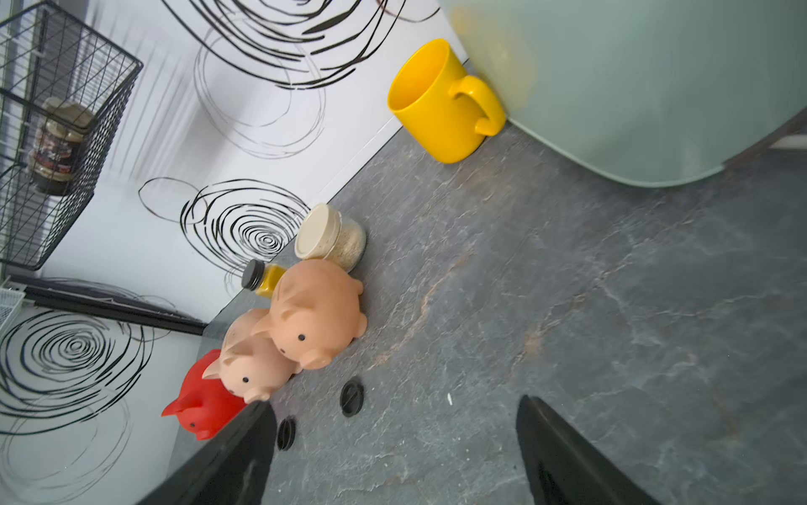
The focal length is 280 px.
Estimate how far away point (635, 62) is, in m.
0.130
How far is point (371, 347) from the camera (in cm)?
33.7
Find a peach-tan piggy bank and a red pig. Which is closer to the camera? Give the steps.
Peach-tan piggy bank: at (315, 320), depth ≈ 29.7 cm
Red pig: at (205, 407), depth ≈ 42.0 cm
Compare the depths: 29.7 < 42.0
Closer: peach-tan piggy bank
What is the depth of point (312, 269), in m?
0.328
